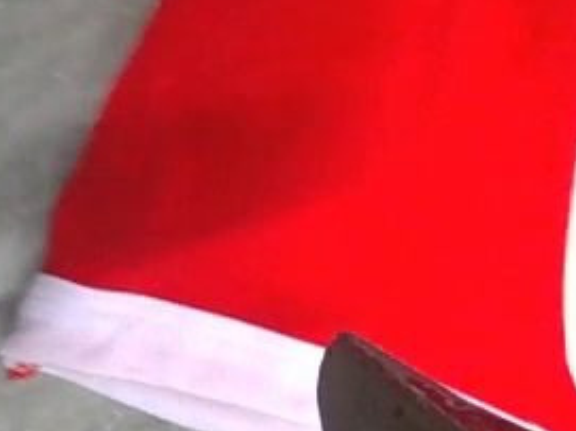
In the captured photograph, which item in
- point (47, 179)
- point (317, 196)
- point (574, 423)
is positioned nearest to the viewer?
point (47, 179)

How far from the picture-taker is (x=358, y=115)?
0.206 meters

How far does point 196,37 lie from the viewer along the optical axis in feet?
0.609

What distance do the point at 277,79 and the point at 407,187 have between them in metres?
0.043

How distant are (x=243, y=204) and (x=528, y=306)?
8.9 centimetres

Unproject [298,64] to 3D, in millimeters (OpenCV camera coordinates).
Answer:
(1, -31, 196)

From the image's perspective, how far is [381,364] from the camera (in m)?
0.126

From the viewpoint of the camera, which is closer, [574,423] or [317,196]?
[317,196]

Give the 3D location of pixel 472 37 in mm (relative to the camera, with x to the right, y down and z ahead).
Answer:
(38, -38, 212)

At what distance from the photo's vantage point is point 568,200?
241 millimetres

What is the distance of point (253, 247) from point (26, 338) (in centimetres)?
5.3

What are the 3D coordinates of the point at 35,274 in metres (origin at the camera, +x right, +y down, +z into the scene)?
(-0.054, 0.013, 0.188)

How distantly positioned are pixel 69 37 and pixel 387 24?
68 mm

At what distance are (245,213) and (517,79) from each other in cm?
7.0

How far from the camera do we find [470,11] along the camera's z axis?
210 millimetres

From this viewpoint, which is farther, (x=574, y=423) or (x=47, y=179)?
(x=574, y=423)

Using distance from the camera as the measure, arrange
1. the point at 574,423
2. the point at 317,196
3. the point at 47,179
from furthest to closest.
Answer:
the point at 574,423 > the point at 317,196 > the point at 47,179

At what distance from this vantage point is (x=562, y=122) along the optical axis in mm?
232

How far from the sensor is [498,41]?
215 mm

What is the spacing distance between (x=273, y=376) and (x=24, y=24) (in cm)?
10.2

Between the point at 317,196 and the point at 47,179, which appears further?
the point at 317,196

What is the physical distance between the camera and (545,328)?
10.07 inches

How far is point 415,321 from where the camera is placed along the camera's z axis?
236mm
